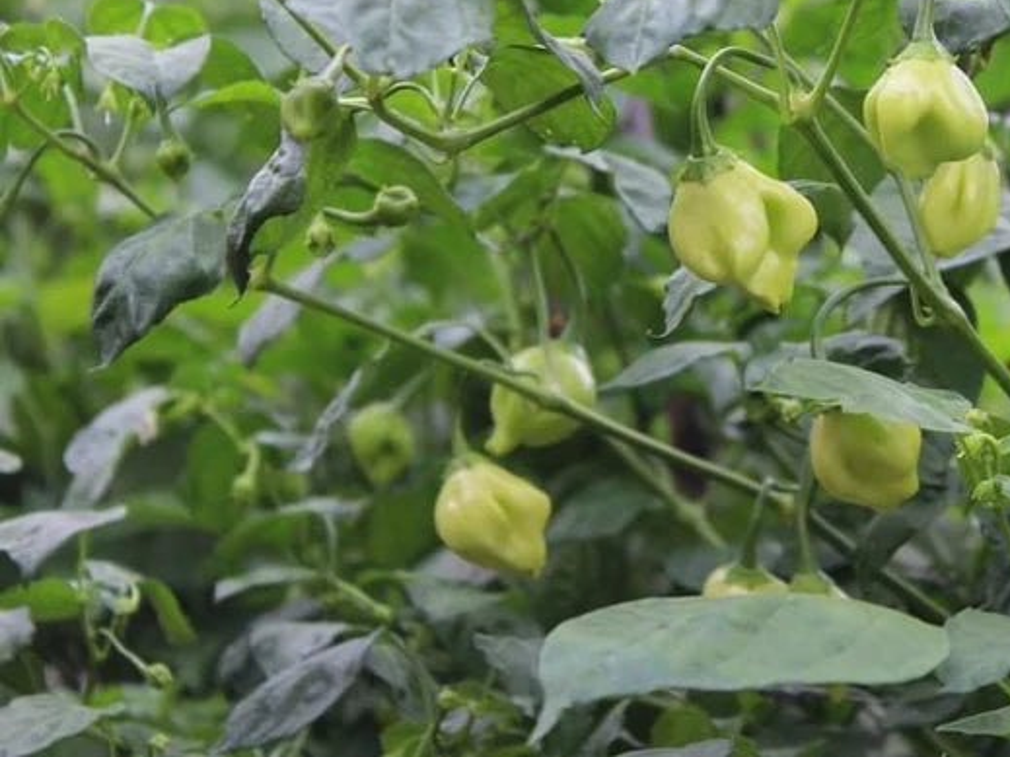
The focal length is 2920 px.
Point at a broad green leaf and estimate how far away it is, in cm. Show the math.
Position in the image: (732, 648)
Endpoints: (541, 660), (946, 637)
Size in the image = sqrt((946 - 541)**2 + (660 - 637)**2) = 406 px
True size ~ 10.1 cm
Depth = focal length * true size / size in the image = 2920 * 10.1 / 406 = 72.6 cm
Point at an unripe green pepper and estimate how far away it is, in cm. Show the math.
Position in the image: (740, 226)
Endpoints: (682, 170), (793, 279)
Size in the image = sqrt((793 - 682)**2 + (279 - 170)**2) = 156 px
True size ~ 4.6 cm
Depth = focal length * true size / size in the image = 2920 * 4.6 / 156 = 86.1 cm
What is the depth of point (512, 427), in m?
1.029
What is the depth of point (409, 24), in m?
0.796
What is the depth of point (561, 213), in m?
1.089
